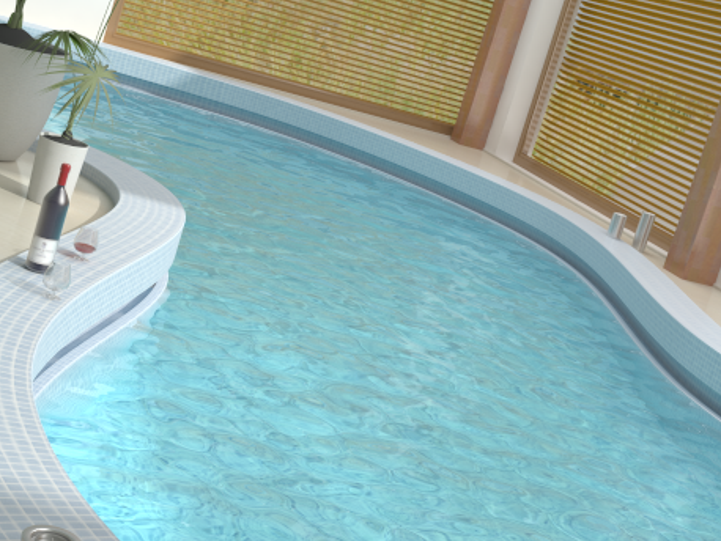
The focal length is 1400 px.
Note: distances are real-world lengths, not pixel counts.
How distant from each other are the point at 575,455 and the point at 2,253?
2704mm

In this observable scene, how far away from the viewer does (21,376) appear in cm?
431

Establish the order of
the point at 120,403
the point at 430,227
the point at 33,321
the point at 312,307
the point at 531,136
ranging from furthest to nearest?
the point at 531,136 > the point at 430,227 > the point at 312,307 > the point at 120,403 > the point at 33,321

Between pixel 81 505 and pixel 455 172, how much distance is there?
30.9ft

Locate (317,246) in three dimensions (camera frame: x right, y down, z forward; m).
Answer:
(-0.28, -0.16, 9.15)

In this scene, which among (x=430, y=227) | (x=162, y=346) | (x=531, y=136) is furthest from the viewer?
(x=531, y=136)

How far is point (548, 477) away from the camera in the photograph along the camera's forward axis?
238 inches

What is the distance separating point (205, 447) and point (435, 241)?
5.64 metres

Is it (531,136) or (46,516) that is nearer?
(46,516)

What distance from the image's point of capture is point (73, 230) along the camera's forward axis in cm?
656

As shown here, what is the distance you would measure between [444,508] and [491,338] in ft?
9.53

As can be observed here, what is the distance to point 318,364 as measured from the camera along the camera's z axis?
260 inches

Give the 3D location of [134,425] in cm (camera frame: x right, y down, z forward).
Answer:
(-83, 56, 516)

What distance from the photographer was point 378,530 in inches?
194

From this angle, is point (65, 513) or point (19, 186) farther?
point (19, 186)

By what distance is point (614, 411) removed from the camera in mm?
7408

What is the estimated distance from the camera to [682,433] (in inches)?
291

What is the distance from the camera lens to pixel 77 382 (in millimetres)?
5399

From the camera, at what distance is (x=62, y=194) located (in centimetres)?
538

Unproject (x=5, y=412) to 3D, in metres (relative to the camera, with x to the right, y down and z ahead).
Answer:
(-1.01, 0.40, 4.01)

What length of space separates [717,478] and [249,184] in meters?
4.84

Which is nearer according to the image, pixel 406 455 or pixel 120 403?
pixel 120 403

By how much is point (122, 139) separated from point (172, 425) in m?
5.87
